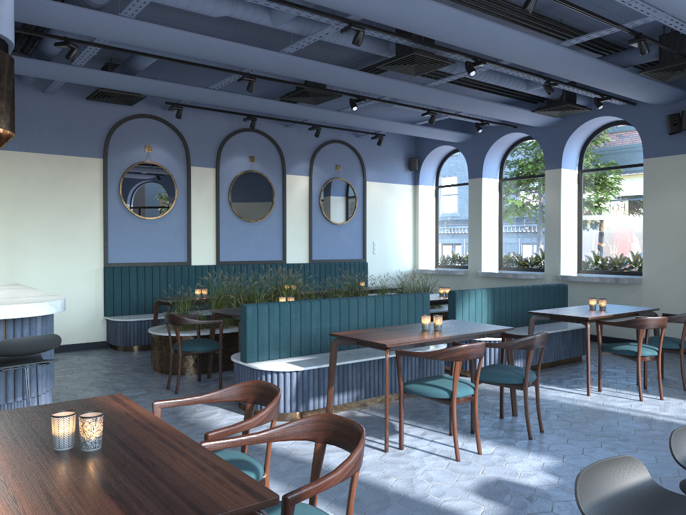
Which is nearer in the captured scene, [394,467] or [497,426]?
[394,467]

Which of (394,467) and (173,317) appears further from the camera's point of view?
(173,317)

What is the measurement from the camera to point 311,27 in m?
5.95

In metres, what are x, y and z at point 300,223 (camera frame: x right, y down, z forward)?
(-0.75, -0.59, 10.41)

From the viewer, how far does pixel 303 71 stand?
6626 mm

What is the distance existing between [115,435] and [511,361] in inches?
144

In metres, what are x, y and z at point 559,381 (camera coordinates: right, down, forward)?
(2.32, 1.32, 6.37)

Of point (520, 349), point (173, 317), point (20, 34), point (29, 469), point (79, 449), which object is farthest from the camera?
point (20, 34)

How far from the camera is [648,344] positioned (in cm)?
611

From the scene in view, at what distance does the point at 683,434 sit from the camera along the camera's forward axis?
6.42 feet

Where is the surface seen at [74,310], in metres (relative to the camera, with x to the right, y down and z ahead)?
(-3.70, 0.73, 8.20)

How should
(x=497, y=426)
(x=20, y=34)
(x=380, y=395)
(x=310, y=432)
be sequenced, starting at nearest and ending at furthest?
1. (x=310, y=432)
2. (x=497, y=426)
3. (x=380, y=395)
4. (x=20, y=34)

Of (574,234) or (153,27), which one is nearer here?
(153,27)

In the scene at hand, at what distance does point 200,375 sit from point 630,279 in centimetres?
600

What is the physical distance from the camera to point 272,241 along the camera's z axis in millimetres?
10082

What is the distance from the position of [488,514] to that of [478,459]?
85cm

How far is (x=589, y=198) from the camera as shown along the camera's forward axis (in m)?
9.59

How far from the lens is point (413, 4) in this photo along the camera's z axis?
4.87 m

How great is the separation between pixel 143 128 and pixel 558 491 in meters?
7.46

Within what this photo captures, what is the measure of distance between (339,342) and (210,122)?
5815mm

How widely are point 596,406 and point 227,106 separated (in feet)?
19.4

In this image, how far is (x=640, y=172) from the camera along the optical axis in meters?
8.93

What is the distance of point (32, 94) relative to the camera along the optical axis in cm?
784
